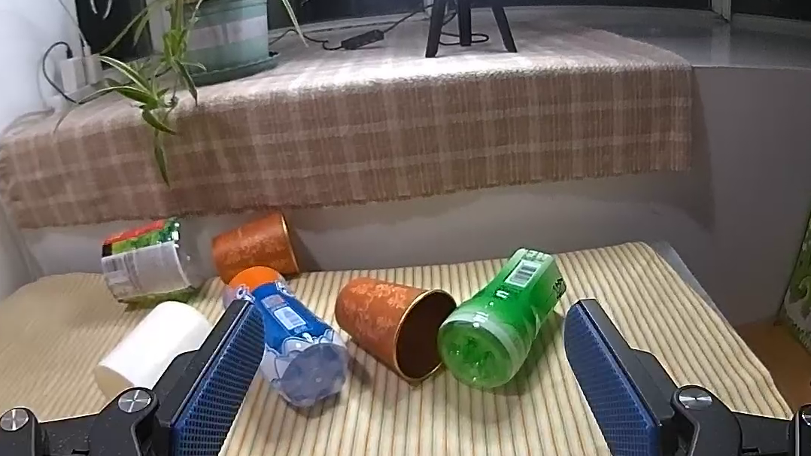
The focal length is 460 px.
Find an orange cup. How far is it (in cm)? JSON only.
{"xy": [394, 325], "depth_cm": 31.0}
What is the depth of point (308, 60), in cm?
61.8
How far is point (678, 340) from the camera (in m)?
0.328
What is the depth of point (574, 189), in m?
0.495
